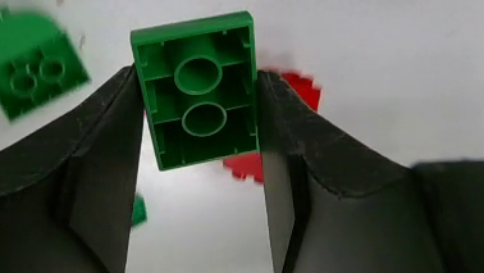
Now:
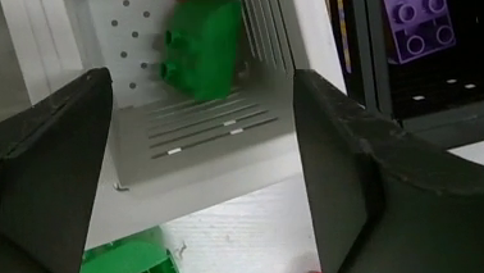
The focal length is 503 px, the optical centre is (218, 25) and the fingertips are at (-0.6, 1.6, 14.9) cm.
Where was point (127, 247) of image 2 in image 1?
[17, 21]
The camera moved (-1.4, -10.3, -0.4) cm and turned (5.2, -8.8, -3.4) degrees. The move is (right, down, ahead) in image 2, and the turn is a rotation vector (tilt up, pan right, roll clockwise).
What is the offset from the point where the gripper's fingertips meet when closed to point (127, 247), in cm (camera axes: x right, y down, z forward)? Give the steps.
In image 1: (17, 21)
Lens distortion: small
With the camera's turn undone = (17, 21) rotated by (-5.2, 8.8, 3.4) degrees = (101, 57)
Shift in y = 57 - 247 = -190 px
Pixels from centre = 57 - 25 = 32 px
Depth = (focal length * move down - pixels from centre * move ahead) / shift = (503 * (-10.3) - 32 * (-0.4)) / (-190) = (-5180.9 - (-12.8)) / (-190) = -5168.1 / (-190) = 27.2 cm
Right of the camera = (x - centre x) * depth / focal length = (127 - 218) * 27.2 / 503 = -4.9 cm
Down from the camera = (y - centre y) * depth / focal length = (247 - 25) * 27.2 / 503 = 12.0 cm
From the fingertips = (right, down, depth) - fingertips = (-4.9, 12.0, 27.2) - (-0.6, 1.6, 14.9) = (-4.3, 10.4, 12.3) cm
If I closed now, would that point be between the fingertips? no
